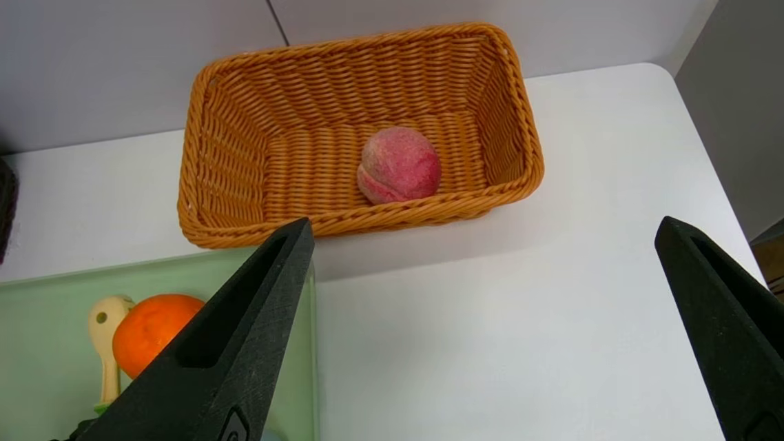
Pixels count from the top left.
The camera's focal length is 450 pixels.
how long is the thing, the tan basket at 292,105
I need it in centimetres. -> 29.5 centimetres.
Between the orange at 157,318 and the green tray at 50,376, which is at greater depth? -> The green tray.
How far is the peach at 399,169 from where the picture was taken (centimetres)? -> 36.9 centimetres.
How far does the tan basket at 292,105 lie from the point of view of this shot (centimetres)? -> 45.5 centimetres.
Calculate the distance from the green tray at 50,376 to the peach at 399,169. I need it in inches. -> 14.2 inches.
